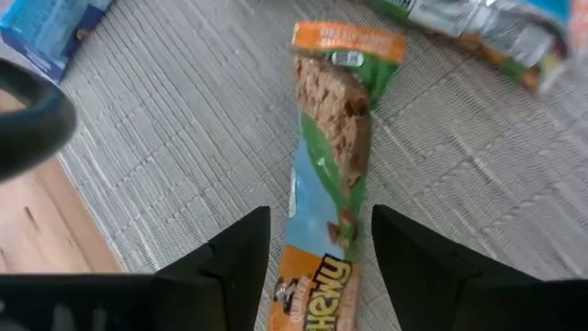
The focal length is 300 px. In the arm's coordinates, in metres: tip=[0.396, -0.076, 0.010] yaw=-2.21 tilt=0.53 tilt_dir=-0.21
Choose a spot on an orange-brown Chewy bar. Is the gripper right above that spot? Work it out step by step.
Orange-brown Chewy bar: at (330, 175)
Where the gripper would land: (323, 220)
Offset right in the image ≈ 0.004 m
Offset up in the image ≈ 0.017 m
Image right, in the arm's axes = (cos(yaw), sin(yaw)) = (cos(-2.21), sin(-2.21)) = (-0.597, -0.803)
Image up, in the arm's axes = (-sin(yaw), cos(yaw)) = (0.803, -0.597)
Move = offset right · image right + offset up · image up = 0.004 · (-0.597, -0.803) + 0.017 · (0.803, -0.597) = (0.011, -0.013) m
Target = tip + move = (0.396, -0.076) + (0.011, -0.013) = (0.407, -0.089) m
Distance to move = √(0.011² + (-0.013)²) = 0.017 m
Lined up (within 0.02 m)? 0.017 < 0.02, so yes
